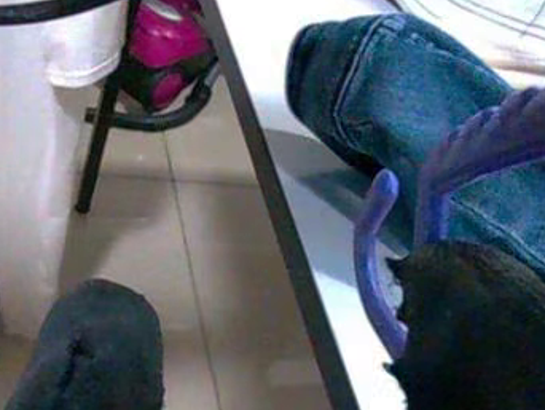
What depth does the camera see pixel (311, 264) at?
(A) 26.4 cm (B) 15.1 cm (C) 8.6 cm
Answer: A
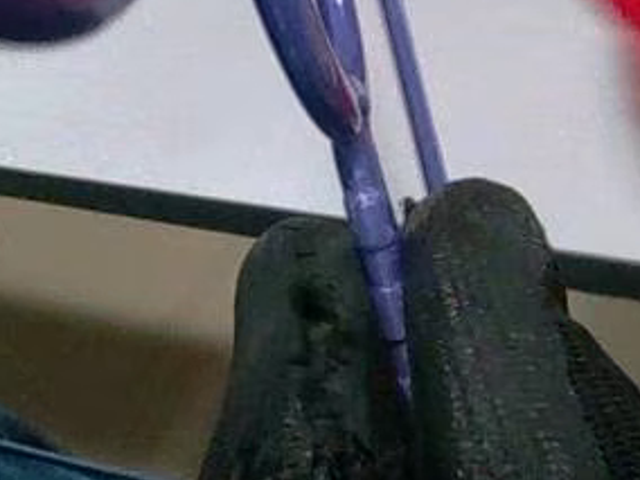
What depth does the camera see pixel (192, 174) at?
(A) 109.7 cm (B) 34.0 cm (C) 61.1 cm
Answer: B
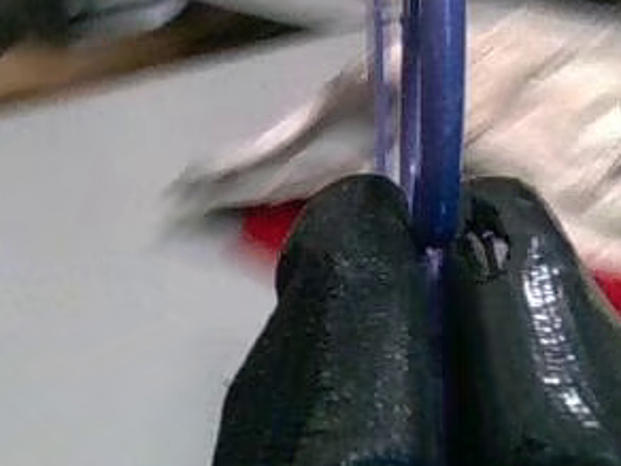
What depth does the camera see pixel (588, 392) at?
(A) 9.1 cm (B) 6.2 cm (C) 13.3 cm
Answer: B
